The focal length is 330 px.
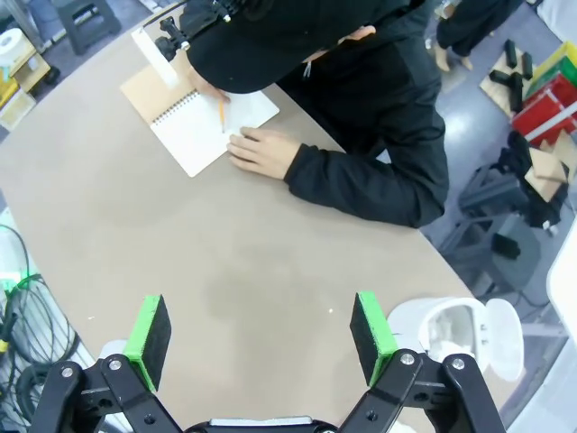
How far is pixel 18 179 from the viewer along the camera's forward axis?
0.530m

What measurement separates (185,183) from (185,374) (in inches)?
13.05

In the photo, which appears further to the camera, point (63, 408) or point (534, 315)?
point (534, 315)

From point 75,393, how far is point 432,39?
2277 mm

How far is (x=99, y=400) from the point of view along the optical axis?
78 mm

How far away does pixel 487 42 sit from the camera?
184.8 centimetres

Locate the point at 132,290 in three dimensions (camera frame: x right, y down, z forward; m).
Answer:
(-0.268, 0.114, 0.514)

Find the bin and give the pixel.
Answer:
(455, 328)

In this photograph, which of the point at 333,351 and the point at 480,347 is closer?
the point at 480,347

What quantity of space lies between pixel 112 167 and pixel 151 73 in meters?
0.217

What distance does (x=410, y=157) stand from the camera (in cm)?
51.2

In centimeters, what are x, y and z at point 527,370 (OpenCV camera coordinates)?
(140.9, 86.3, 142.0)

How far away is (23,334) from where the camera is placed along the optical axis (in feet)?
1.954

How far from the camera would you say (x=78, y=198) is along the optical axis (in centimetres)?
53.6

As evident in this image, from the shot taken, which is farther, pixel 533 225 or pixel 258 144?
pixel 533 225

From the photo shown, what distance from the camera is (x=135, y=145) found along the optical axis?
1.850 feet

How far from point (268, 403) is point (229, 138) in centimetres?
46.0

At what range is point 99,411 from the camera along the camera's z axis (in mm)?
79
